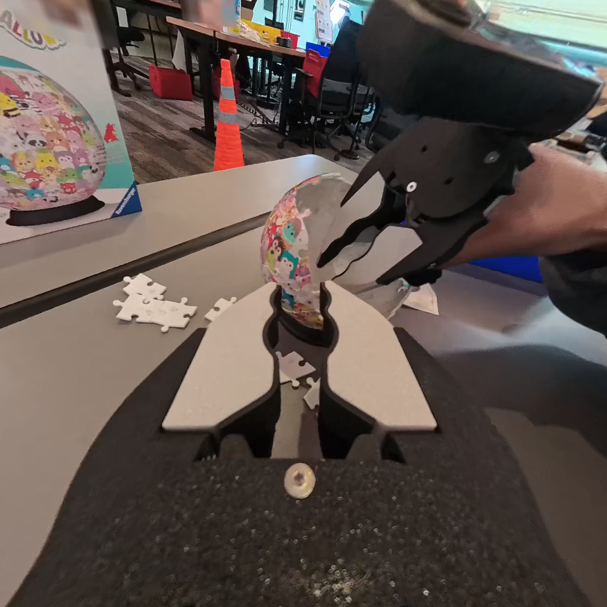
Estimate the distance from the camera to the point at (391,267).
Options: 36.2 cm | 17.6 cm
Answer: 17.6 cm
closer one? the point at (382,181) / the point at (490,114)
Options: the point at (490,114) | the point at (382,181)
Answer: the point at (490,114)
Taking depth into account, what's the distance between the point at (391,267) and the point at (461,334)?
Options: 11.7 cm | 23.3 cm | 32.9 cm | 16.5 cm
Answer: 16.5 cm
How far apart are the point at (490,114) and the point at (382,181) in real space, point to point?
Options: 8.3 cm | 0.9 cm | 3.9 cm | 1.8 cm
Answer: 8.3 cm
